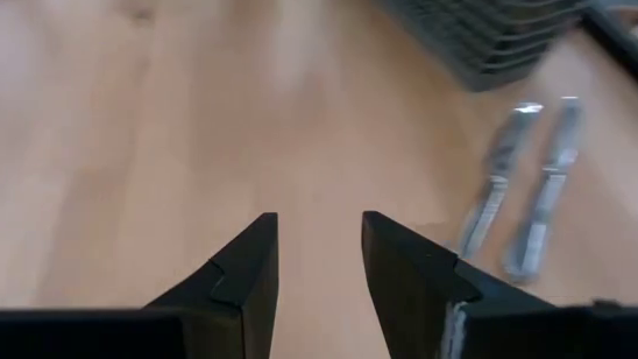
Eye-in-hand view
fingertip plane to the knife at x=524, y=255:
12 cm.
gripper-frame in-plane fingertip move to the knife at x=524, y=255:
Right: 15 cm, down: 9 cm.
